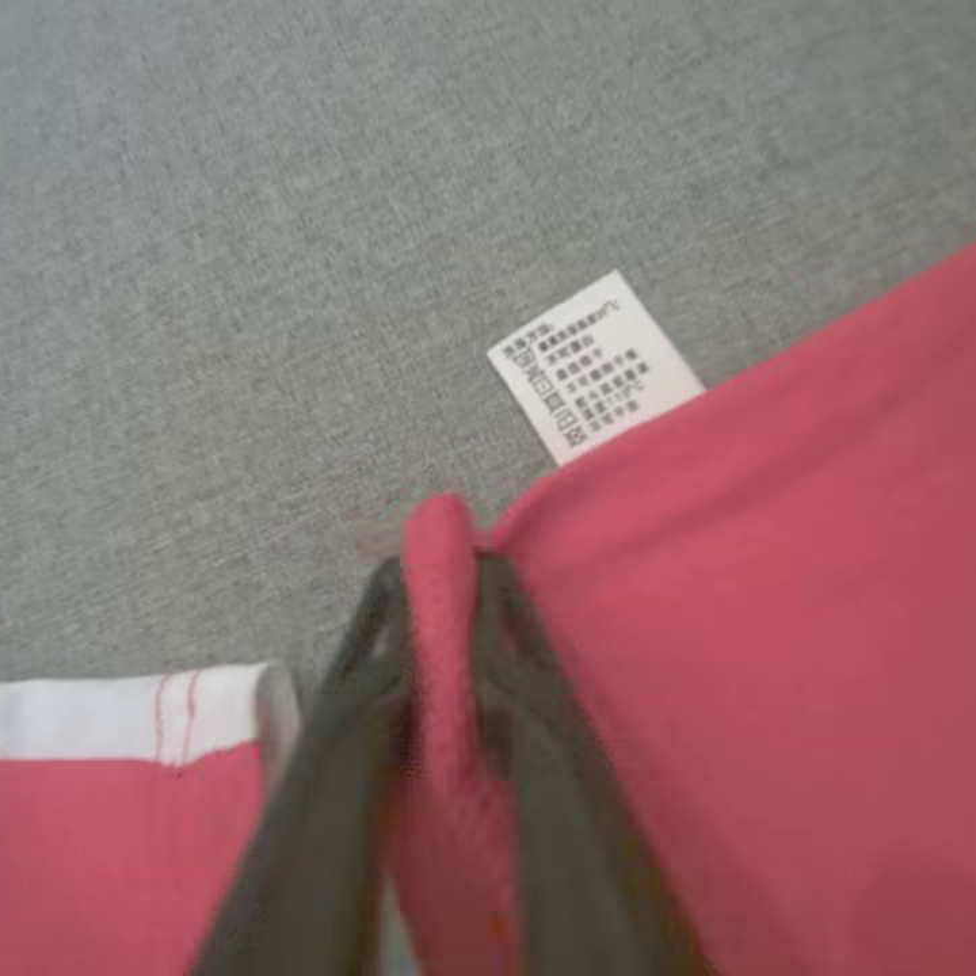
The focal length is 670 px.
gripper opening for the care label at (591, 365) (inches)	1
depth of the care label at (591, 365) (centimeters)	11
